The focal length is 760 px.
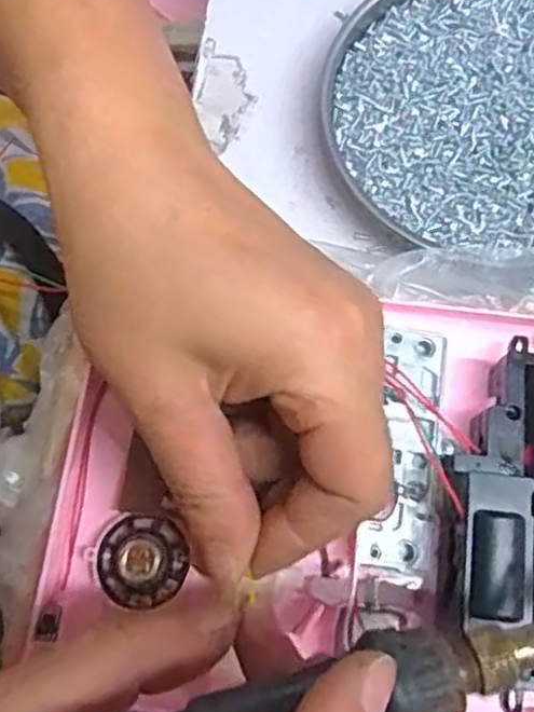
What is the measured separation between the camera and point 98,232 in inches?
7.50

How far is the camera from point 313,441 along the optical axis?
0.622 feet

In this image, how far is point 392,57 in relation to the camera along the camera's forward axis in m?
0.30

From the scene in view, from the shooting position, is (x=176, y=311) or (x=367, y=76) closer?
(x=176, y=311)

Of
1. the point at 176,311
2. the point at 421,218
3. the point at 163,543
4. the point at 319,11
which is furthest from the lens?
the point at 319,11

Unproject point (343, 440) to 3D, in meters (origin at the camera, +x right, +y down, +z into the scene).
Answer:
(0.019, 0.021, 0.186)

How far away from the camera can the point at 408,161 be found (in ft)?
0.98

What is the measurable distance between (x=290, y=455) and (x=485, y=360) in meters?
0.08

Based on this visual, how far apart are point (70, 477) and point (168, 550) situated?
3.9 centimetres

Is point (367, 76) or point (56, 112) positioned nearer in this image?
point (56, 112)

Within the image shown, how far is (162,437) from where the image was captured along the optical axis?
0.20 metres

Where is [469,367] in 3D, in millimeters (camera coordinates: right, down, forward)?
(71, 4, 263)

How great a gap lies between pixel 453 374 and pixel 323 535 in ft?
0.30

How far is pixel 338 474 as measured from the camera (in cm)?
19.1

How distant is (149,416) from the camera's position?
0.20 m

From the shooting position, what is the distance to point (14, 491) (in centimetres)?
26.0

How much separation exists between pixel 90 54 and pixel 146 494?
0.455 ft

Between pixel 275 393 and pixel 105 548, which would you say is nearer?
pixel 275 393

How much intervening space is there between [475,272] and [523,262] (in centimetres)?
1.7

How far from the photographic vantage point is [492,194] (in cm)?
29.7

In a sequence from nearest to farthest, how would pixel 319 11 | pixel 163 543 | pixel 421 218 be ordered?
pixel 163 543 < pixel 421 218 < pixel 319 11

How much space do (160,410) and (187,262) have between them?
0.125ft

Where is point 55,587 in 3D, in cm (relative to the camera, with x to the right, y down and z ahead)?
(-6.4, 7.0, 24.2)
